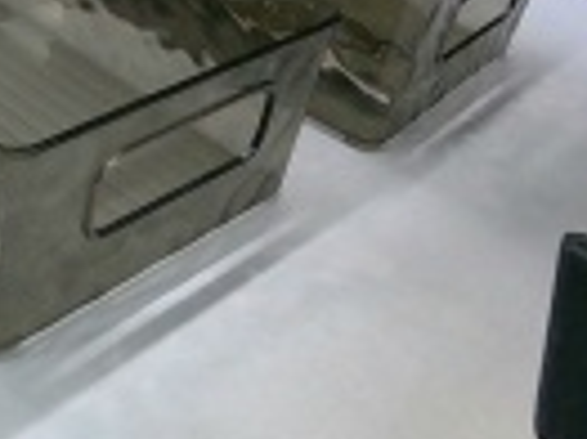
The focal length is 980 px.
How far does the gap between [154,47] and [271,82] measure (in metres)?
0.098

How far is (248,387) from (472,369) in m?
0.078

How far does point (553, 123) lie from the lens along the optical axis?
1.576ft

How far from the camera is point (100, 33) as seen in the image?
413 mm

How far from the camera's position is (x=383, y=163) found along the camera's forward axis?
0.417 m

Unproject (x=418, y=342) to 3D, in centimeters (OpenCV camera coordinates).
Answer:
(4.0, 4.1, 33.6)

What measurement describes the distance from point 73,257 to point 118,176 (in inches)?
3.35

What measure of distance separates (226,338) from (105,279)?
0.141ft

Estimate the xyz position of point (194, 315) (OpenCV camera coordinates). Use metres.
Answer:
(-0.033, 0.031, 0.317)

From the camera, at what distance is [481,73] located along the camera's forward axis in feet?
1.654

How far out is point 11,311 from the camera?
0.881 feet

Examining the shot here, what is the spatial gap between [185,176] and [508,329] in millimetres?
127

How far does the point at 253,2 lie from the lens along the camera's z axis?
35.9 cm

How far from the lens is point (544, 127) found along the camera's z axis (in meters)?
0.476

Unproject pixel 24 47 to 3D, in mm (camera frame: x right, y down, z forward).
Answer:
(-119, -76, 416)

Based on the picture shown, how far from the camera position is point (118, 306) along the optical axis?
309 millimetres

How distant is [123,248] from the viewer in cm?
30.1
